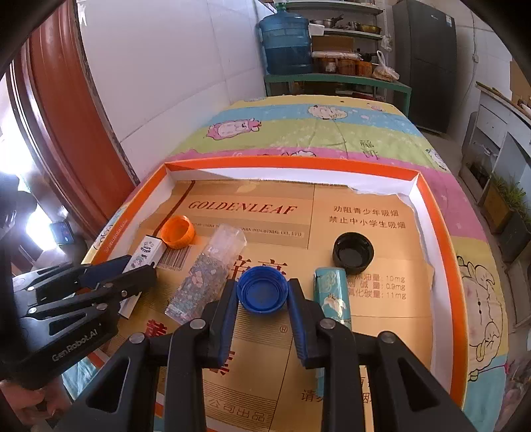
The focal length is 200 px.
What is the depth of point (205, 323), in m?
0.08
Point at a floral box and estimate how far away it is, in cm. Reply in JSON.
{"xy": [207, 269], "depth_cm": 13.2}
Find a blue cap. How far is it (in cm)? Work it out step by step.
Location: (262, 289)
Opposite edges: (262, 265), (262, 314)
Apparent size = 314 - 265 = 49 px
Real size ≈ 3.0 cm
Distance from the camera = focal length * real size / apparent size = 200 * 3.0 / 49 = 12.2 cm
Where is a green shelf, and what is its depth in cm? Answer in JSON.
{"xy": [337, 80], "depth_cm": 78.7}
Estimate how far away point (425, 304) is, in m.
0.11
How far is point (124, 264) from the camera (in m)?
0.15
